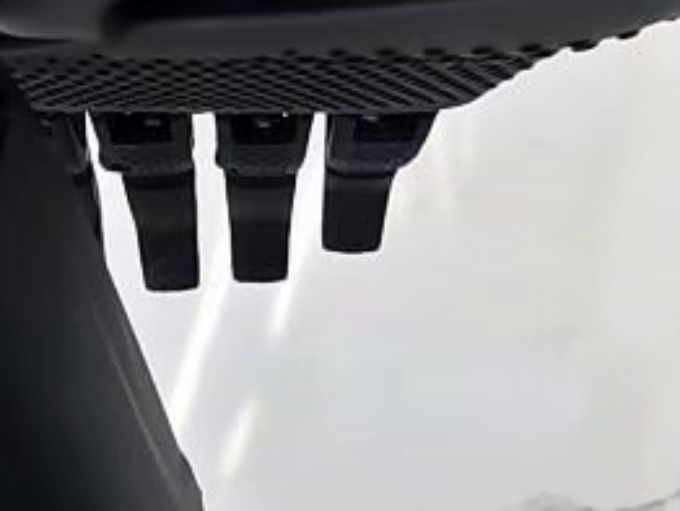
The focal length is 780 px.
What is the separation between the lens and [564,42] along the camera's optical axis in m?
0.074

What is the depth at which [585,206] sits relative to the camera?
1.783 feet

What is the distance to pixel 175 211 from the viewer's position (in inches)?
6.58

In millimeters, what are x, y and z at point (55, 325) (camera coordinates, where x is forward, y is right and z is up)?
(56, -21, -5)

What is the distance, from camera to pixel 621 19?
71 mm

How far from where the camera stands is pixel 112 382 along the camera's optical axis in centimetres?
6.2

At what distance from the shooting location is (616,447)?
509 millimetres

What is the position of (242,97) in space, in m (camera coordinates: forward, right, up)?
(0.093, -0.012, 0.019)

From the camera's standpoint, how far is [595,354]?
521mm

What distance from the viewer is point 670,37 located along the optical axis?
1.856ft

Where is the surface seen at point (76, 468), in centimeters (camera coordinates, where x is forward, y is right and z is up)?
(5.7, -2.0, -1.6)

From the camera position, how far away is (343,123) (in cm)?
14.4
